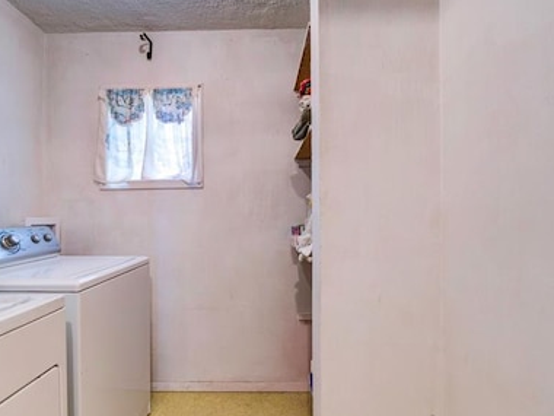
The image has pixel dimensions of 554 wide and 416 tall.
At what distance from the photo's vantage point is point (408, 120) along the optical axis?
1.22 meters

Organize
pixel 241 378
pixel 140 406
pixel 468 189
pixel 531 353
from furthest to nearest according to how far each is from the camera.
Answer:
pixel 241 378
pixel 140 406
pixel 468 189
pixel 531 353

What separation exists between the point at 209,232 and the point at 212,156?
0.52 metres

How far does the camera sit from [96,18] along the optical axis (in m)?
2.05

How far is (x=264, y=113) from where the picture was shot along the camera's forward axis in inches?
88.6

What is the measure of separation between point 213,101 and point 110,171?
851mm

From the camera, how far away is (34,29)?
2.10 m

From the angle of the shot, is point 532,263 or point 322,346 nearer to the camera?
point 532,263

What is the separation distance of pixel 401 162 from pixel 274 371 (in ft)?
5.43

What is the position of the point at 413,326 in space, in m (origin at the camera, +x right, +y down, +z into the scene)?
(0.48, 0.43, 1.19)

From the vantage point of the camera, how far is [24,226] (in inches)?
72.6

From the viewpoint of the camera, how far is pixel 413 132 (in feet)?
3.99

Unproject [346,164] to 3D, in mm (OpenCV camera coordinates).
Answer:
(247, -157, 1211)

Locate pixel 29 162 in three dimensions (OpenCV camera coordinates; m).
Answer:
(-1.60, -0.29, 2.06)

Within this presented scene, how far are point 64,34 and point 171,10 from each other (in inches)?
32.4

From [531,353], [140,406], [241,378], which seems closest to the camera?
[531,353]

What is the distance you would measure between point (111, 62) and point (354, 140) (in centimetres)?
189

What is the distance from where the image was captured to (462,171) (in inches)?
42.5

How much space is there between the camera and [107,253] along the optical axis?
218cm

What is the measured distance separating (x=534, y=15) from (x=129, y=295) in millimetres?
1790

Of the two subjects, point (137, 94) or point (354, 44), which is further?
point (137, 94)

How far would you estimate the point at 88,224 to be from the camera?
2197 mm

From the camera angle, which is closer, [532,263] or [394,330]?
[532,263]
